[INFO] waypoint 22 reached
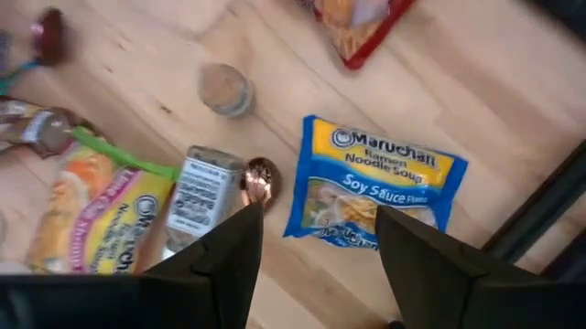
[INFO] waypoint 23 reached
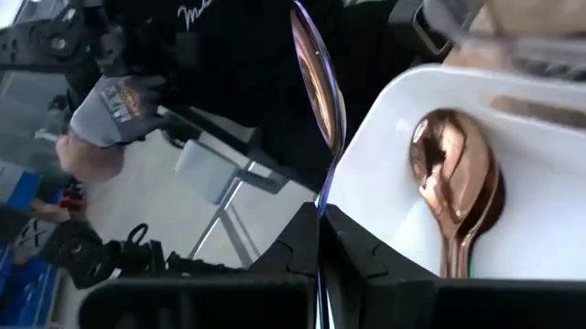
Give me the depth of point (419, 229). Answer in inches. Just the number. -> 7.6
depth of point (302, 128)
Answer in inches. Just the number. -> 27.1
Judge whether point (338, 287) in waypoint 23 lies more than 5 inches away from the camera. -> no
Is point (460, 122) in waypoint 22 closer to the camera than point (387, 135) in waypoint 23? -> no
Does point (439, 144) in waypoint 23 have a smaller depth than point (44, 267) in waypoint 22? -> yes
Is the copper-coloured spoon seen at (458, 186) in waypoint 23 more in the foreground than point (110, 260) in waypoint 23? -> yes
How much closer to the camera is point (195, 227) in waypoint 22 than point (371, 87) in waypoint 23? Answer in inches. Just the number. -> 14.3
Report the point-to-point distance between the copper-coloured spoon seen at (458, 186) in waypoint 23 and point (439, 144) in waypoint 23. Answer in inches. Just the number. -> 1.0
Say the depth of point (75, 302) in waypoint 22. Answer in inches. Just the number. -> 1.4
